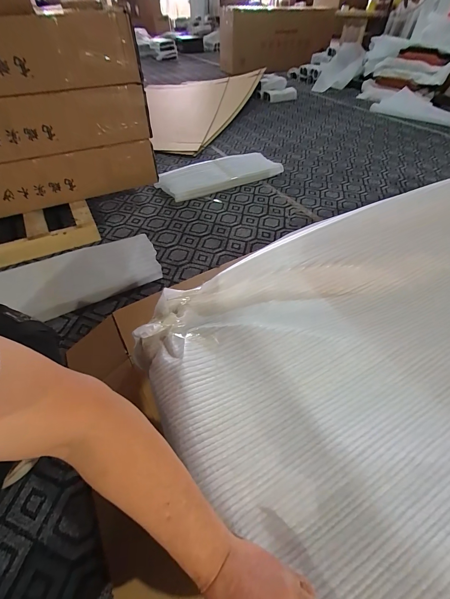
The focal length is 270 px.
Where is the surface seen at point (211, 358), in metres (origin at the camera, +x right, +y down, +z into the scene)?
(-0.026, 0.118, 0.538)

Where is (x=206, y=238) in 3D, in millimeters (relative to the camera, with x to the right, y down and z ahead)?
(-88, -286, 1270)

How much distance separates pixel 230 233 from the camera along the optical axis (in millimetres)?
1298

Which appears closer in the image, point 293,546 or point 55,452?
point 55,452

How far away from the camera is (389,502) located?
37.5cm

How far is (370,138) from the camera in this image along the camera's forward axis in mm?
2046

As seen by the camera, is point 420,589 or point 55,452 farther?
point 420,589

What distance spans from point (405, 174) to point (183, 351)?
1868 mm

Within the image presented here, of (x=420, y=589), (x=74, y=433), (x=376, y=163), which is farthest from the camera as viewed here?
(x=376, y=163)

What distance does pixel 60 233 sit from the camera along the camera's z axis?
1167 millimetres

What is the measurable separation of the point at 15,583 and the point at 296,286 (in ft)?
2.74

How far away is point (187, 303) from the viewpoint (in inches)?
25.50

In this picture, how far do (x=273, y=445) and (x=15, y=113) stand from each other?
1.43 meters

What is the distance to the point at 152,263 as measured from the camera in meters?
1.04

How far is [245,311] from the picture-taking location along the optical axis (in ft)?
2.11

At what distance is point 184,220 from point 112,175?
40.0 cm

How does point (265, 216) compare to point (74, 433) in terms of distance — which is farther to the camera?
point (265, 216)

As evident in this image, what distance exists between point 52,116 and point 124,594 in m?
1.50

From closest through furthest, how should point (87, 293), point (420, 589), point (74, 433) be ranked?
point (74, 433) → point (420, 589) → point (87, 293)

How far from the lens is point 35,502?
0.59m

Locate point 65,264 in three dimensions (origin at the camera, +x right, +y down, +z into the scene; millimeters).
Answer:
(-618, -136, 1051)

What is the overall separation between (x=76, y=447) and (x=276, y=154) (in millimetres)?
2063

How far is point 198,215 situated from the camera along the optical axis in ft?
4.68
